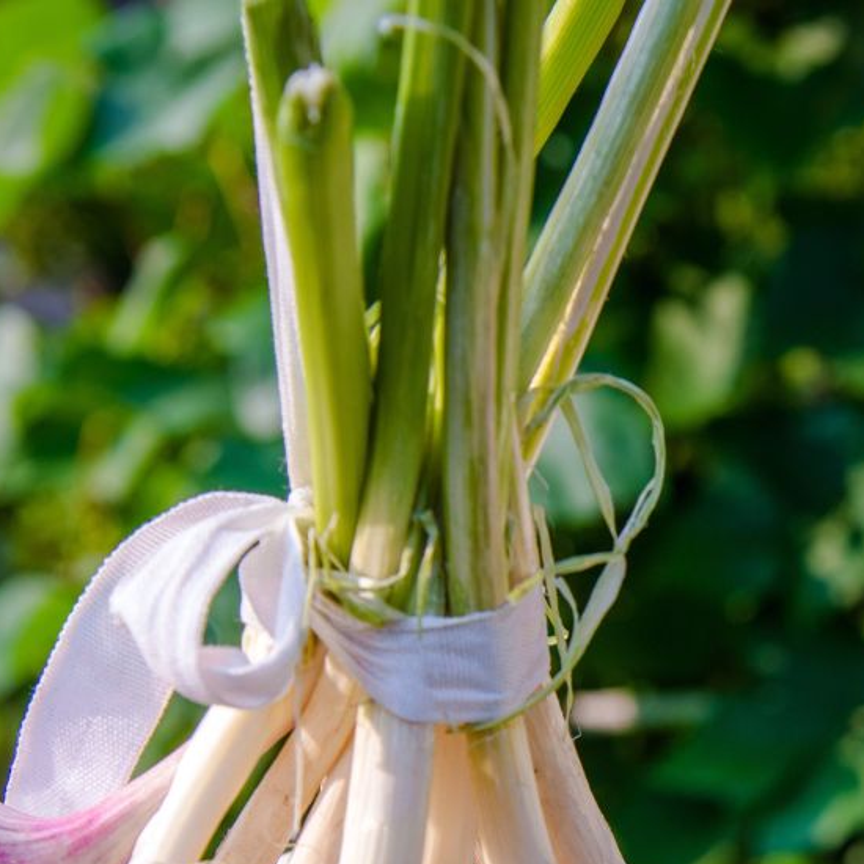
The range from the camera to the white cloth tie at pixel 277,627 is 44.4 cm.
